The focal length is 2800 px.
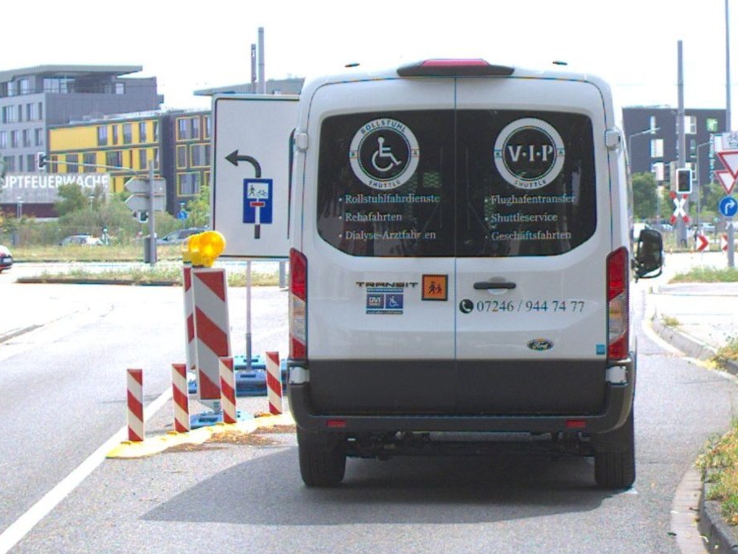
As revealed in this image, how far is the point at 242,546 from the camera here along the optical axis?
13.9m

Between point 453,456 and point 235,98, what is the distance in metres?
11.1

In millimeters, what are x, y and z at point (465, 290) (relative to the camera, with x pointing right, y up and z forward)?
(526, -77, 15237)

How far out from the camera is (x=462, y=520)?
15.1 metres

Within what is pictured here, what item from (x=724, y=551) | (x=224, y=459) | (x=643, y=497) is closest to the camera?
(x=724, y=551)

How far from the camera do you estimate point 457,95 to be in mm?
15383

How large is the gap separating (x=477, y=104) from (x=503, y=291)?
3.38 feet

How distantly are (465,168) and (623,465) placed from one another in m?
1.99

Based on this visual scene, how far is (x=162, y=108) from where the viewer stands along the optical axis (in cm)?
2739

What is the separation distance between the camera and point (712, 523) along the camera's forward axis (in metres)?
15.0

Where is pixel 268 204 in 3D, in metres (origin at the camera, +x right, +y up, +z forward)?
(-0.98, 0.70, 27.42)

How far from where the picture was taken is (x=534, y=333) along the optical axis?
50.0 feet

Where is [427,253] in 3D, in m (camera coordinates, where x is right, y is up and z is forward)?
(0.32, 0.13, 15.31)

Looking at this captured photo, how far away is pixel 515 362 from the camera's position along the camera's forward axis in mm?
15232

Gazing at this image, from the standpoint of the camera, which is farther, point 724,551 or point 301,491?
point 301,491

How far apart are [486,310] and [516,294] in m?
0.19

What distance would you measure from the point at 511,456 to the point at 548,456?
221mm

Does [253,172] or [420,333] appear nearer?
[420,333]

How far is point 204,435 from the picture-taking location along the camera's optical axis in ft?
66.5

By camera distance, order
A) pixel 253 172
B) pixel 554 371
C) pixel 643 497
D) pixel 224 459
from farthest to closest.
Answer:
pixel 253 172
pixel 224 459
pixel 643 497
pixel 554 371

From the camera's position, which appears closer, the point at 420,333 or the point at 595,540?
the point at 595,540

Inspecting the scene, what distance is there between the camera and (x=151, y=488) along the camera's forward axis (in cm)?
1678

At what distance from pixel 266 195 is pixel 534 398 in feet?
40.8
